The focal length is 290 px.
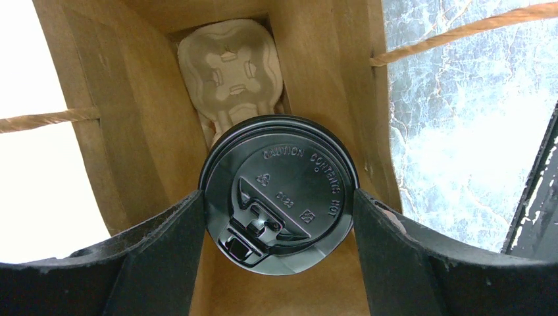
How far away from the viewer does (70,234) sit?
0.601 meters

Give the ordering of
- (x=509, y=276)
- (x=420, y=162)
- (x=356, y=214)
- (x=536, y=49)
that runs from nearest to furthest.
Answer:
(x=509, y=276), (x=356, y=214), (x=536, y=49), (x=420, y=162)

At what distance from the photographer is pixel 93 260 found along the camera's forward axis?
0.199ft

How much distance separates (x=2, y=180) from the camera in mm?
496

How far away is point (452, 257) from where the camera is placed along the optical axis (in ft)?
0.208

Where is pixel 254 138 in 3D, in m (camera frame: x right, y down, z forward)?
(-0.014, -0.010, 0.138)

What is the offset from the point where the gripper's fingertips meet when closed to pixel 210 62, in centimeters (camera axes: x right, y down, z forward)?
(-6.5, -10.7, 11.1)

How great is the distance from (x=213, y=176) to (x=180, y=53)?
169mm

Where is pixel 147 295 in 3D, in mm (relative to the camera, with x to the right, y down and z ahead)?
(-38, 38, 78)

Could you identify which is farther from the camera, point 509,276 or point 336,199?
point 336,199

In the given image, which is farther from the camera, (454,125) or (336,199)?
(454,125)

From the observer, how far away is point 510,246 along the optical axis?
0.981 ft

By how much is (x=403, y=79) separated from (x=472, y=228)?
0.181 meters

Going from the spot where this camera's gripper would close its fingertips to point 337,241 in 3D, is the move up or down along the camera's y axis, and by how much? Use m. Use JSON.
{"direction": "down", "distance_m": 0.025}

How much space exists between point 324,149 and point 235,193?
49mm

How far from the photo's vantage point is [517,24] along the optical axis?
0.237 meters

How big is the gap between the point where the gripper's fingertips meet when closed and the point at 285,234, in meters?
0.021

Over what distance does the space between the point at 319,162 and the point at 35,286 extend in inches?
4.42

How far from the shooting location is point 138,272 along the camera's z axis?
73mm

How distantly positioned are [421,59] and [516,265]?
281 mm

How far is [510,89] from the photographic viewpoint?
0.253 m

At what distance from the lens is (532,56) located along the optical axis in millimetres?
239

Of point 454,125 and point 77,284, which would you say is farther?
point 454,125

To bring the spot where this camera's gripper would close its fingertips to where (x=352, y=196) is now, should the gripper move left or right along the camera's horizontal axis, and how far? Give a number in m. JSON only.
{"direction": "right", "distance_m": 0.037}

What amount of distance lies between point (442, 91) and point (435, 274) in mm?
264

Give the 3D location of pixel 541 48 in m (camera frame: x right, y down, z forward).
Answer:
(0.215, -0.092, 0.235)

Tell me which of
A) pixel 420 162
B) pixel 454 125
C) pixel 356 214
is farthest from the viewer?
pixel 420 162
